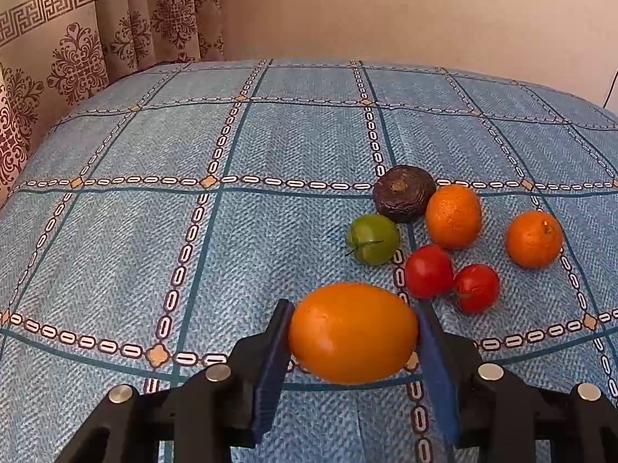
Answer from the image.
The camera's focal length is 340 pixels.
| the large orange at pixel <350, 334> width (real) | 4.2 centimetres |
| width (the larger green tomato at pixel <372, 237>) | 2.9 centimetres |
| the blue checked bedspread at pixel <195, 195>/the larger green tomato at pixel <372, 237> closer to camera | The larger green tomato |
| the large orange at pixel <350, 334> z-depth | 9.9 centimetres |
